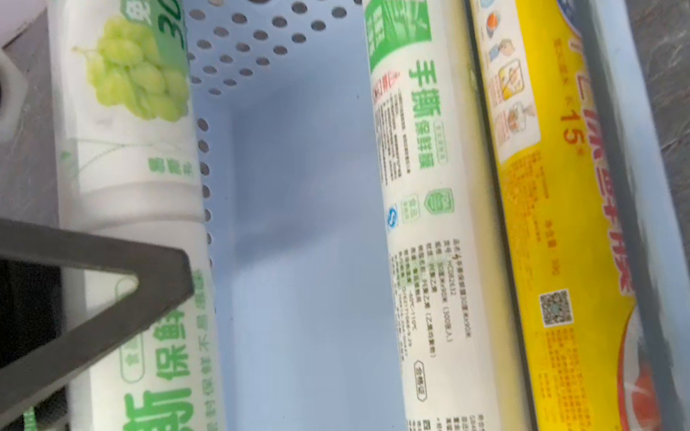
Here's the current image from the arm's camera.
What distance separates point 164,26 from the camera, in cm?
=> approx. 19.1 cm
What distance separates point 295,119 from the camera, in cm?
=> approx. 30.2 cm
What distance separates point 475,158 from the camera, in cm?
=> approx. 18.1 cm
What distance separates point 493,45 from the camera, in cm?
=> approx. 18.7 cm
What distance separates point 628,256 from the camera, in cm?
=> approx. 14.8 cm
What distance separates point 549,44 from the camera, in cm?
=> approx. 17.2 cm
